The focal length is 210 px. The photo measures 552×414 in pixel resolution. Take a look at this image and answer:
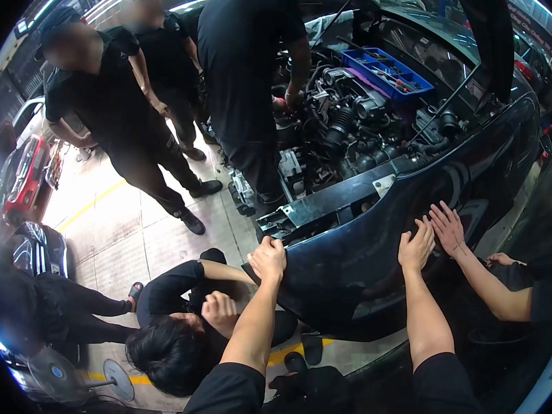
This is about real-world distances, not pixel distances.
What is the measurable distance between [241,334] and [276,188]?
2.071 feet

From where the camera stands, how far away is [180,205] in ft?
4.56

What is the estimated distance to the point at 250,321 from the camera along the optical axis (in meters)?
0.34

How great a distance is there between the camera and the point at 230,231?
58.46 inches

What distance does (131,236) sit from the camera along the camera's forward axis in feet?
5.17

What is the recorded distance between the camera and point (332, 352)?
3.728ft

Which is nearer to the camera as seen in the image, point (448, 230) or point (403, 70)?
point (448, 230)

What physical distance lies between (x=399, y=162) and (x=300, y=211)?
403 mm

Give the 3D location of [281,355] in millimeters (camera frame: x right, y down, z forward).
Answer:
(18, 970, 1136)

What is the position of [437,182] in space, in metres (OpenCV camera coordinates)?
(0.729, -0.107, 0.746)

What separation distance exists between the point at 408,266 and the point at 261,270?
1.261 ft

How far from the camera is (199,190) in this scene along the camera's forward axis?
156.9cm

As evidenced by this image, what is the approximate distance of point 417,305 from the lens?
0.34 meters

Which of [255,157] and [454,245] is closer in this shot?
[454,245]

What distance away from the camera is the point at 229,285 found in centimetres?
115.3

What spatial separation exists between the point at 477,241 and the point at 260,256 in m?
0.88

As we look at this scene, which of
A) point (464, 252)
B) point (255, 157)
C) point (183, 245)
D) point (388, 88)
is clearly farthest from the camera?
point (183, 245)

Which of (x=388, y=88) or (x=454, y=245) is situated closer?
(x=454, y=245)

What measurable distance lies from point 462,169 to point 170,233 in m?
1.99

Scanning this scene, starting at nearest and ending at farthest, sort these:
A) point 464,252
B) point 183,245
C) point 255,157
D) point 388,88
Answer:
point 464,252 → point 255,157 → point 388,88 → point 183,245

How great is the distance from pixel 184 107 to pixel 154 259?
1178 millimetres

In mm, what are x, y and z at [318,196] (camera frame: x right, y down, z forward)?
(130, -32, 633)

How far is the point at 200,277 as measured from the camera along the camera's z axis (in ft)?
2.79
